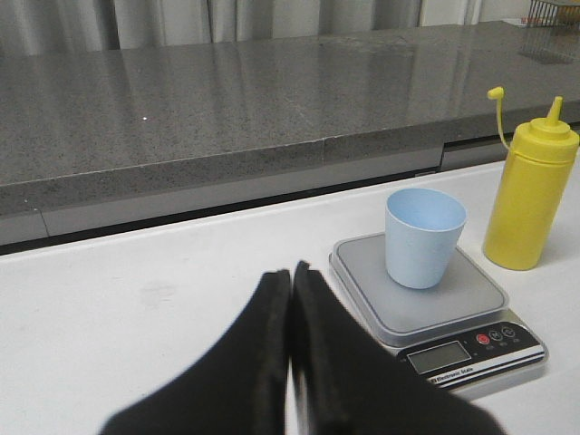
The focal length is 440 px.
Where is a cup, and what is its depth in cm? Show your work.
Pixel: (423, 217)
Endpoints: (425, 188), (425, 287)
Apparent size = 287 − 188 = 99 px
True size ≈ 10.1 cm
Depth = focal length × true size / apparent size = 440 × 10.1 / 99 = 44.9 cm
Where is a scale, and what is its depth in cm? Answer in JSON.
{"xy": [454, 333], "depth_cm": 42.5}
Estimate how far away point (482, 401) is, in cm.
38.8
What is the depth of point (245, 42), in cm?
112.3
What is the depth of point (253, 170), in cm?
60.9
